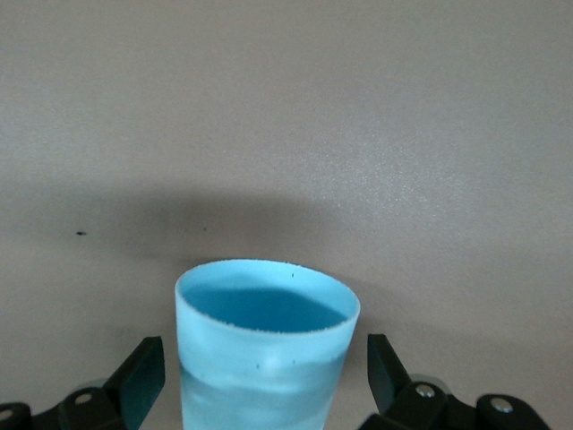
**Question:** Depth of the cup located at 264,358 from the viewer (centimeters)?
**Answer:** About 11.7 centimeters from the camera.

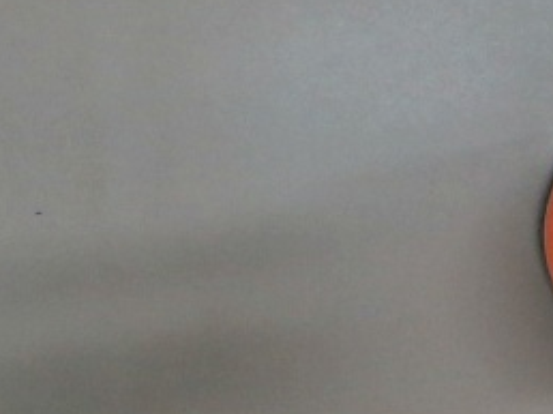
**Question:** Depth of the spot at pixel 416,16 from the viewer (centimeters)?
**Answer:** About 59.5 centimeters from the camera.

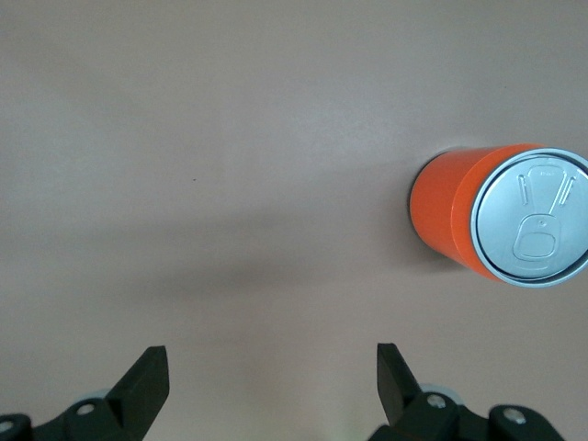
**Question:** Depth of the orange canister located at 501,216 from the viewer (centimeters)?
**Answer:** About 41.3 centimeters from the camera.

